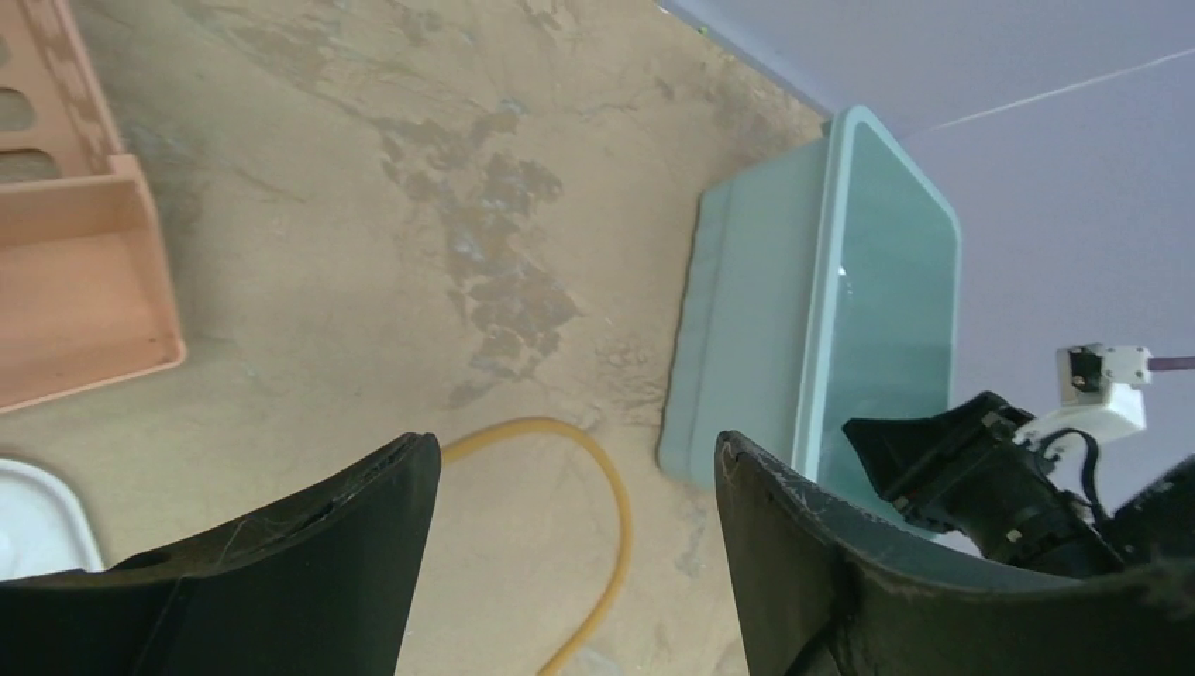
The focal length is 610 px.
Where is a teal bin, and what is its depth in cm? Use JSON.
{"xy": [815, 338], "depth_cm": 36.7}
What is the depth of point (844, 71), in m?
0.638
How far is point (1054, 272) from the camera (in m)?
0.637
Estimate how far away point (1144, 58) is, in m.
0.597
